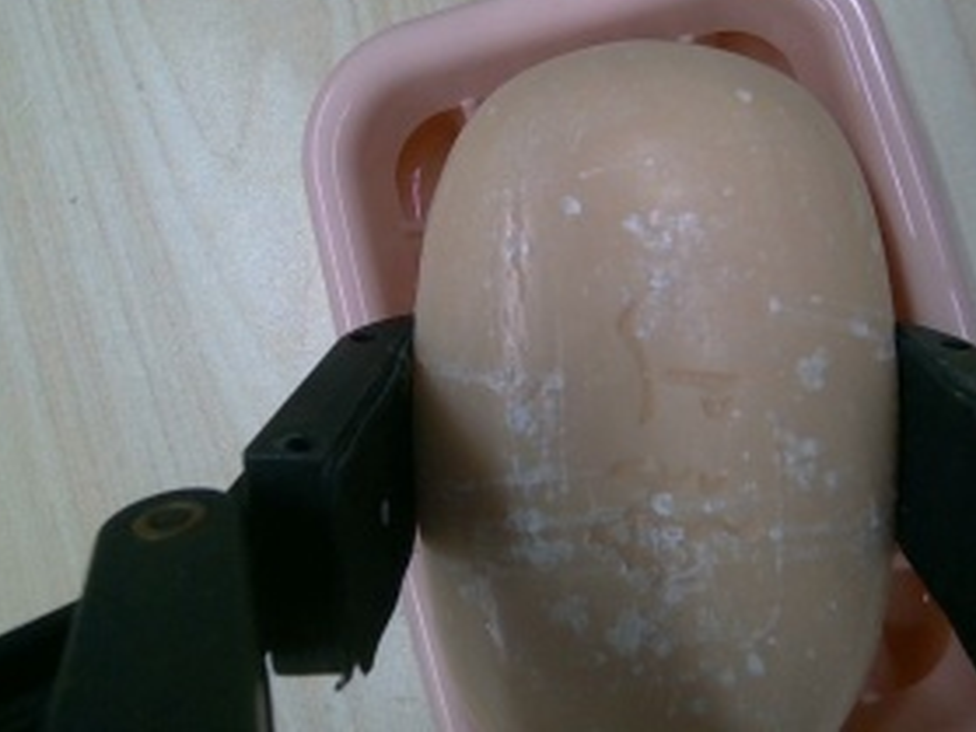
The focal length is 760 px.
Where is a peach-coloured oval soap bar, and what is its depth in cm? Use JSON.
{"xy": [659, 380], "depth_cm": 7.4}
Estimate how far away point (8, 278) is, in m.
0.15
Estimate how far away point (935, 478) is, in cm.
7.9
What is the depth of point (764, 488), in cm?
7.4
